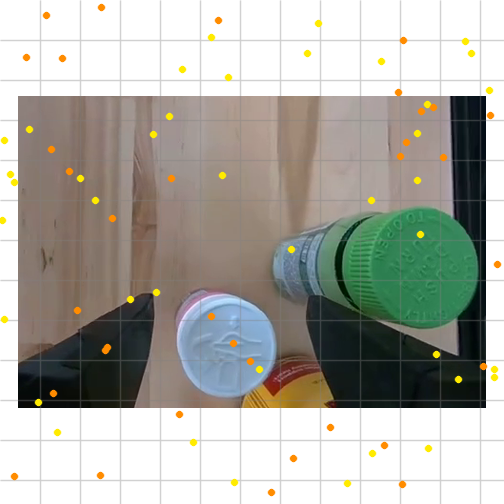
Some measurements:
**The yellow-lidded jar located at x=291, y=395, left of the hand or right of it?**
right

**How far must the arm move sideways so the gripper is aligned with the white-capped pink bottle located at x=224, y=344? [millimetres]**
4 to the left

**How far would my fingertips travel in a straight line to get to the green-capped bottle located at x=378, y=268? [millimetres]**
52

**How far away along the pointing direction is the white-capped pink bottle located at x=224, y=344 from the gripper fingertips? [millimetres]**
6

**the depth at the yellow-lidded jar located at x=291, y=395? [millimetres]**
162

